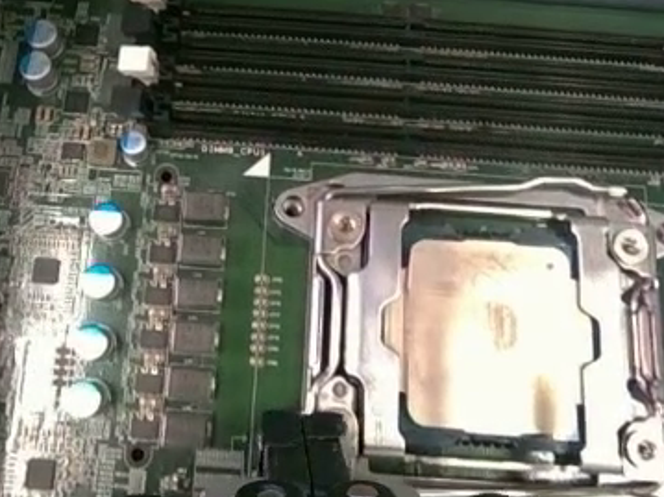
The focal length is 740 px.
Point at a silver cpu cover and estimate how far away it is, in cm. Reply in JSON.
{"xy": [485, 353], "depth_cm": 16.7}
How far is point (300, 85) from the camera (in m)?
0.189
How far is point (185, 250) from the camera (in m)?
0.173
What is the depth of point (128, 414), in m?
0.169
